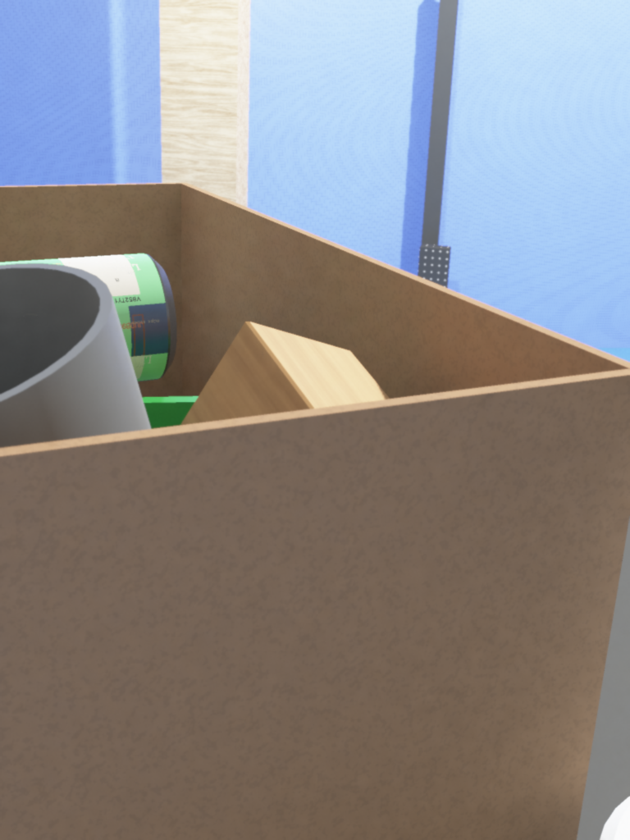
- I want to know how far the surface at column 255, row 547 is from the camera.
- Roughly 0.229 meters.
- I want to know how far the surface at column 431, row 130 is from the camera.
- Roughly 2.975 meters.
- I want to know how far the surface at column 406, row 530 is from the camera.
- Roughly 0.247 meters.
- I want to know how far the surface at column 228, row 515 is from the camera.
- Roughly 0.223 meters.
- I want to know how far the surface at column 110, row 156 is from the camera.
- Roughly 2.994 meters.
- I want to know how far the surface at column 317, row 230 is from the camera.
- Roughly 3.143 meters.
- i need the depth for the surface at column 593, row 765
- Its depth is about 0.376 meters.
